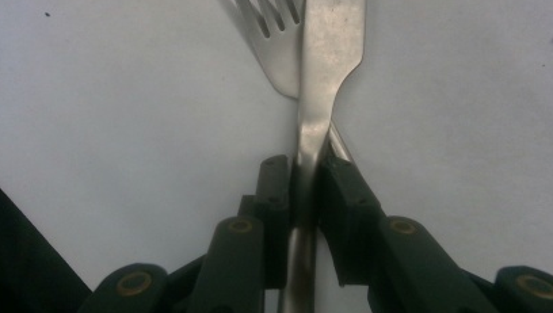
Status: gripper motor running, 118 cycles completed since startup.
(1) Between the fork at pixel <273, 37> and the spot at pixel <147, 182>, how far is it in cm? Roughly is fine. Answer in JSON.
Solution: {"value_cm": 7}
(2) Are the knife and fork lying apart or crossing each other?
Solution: They are crossing, with the knife over the fork.
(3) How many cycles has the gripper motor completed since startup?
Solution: It has completed 118 cycles since startup.
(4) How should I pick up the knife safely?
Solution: By the handle, not the blade.
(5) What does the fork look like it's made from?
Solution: It looks like it's made of metal.
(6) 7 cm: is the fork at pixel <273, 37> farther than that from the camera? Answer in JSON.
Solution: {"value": true}
